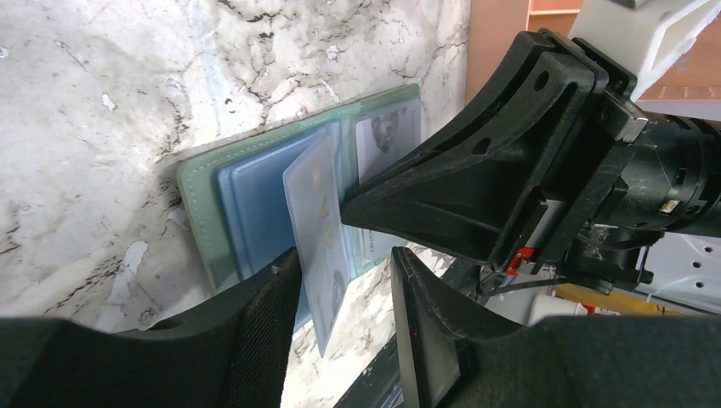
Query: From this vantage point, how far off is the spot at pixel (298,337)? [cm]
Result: The depth is 20.2 cm.
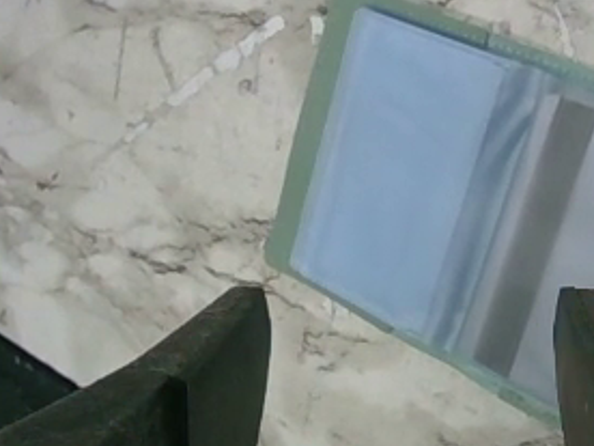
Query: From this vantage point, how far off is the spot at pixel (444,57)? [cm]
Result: The depth is 27.8 cm.
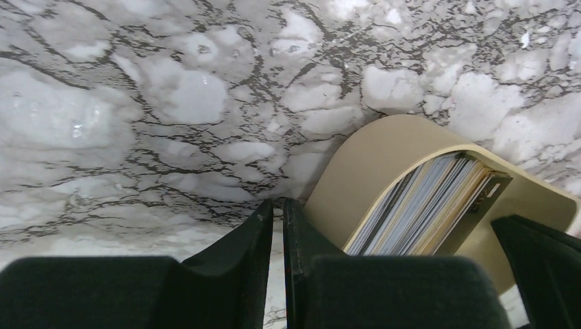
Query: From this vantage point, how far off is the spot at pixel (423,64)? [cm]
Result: The depth is 14.1 cm.
